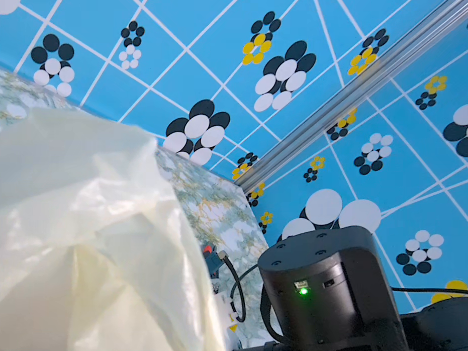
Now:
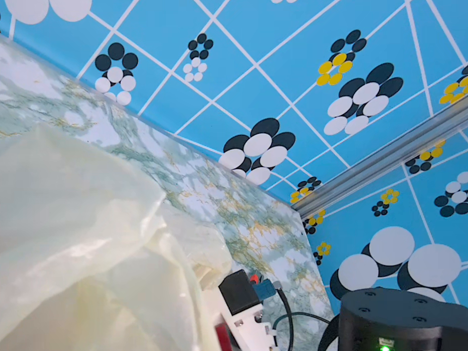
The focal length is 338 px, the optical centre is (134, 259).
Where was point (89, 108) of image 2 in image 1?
[31, 100]
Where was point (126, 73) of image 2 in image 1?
[63, 64]
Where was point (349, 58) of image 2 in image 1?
[268, 37]
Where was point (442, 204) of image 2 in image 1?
[360, 164]
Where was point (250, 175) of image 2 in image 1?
[193, 156]
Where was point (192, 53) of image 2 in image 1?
[126, 41]
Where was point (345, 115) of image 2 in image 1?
[270, 92]
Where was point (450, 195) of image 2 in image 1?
[366, 155]
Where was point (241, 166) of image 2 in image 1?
[184, 148]
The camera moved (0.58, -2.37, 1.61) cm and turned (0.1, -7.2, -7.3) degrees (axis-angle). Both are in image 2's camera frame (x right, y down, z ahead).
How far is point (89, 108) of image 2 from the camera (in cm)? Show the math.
In image 1: (31, 100)
Lens distortion: small, but non-square pixels can throw off triangulation
Depth ≈ 47.7 cm
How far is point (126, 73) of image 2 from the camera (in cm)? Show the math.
In image 1: (63, 64)
Lens distortion: small, but non-square pixels can throw off triangulation
Depth ≈ 52.6 cm
